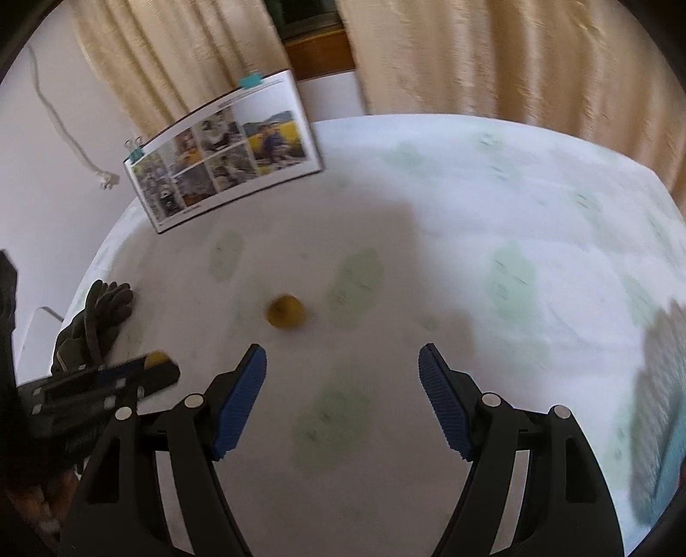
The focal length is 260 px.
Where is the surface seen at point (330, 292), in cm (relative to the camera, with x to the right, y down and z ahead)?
(-0.8, 0.9, 20.8)

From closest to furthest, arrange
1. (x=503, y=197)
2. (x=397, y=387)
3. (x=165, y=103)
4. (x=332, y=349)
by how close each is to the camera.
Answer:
(x=397, y=387) → (x=332, y=349) → (x=503, y=197) → (x=165, y=103)

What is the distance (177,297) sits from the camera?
0.848 feet

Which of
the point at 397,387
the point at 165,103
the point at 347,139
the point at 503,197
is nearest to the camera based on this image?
the point at 397,387

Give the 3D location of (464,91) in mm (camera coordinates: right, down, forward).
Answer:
(228, -349, 352)

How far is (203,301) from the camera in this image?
242 mm

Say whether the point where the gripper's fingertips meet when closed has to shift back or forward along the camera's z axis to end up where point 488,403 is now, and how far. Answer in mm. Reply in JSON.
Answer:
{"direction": "back", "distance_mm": 61}

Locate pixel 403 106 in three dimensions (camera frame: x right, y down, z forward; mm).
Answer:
(145, -399, 492)

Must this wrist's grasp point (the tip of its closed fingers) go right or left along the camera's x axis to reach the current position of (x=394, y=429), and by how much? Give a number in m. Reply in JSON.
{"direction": "right", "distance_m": 0.032}

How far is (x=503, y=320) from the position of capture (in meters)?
0.16

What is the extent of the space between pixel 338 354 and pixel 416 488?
0.344 ft

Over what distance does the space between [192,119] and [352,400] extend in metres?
0.37

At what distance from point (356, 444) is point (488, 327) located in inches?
4.54

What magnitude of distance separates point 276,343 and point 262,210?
17.5 centimetres

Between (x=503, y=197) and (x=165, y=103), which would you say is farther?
(x=165, y=103)

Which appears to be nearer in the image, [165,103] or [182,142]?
[182,142]

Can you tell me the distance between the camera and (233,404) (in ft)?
0.25

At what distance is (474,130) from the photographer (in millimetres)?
276

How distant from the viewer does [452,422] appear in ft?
0.24

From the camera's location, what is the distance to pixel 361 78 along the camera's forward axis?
0.40 m

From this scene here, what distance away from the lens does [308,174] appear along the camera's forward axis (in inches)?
12.46

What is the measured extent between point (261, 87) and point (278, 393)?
0.32m

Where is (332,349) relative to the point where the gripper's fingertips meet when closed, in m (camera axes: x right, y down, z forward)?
(-0.006, 0.012, 0.051)

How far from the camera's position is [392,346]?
170 millimetres

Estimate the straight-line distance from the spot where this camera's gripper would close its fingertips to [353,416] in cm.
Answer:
5.4

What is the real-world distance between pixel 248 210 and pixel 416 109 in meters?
0.46
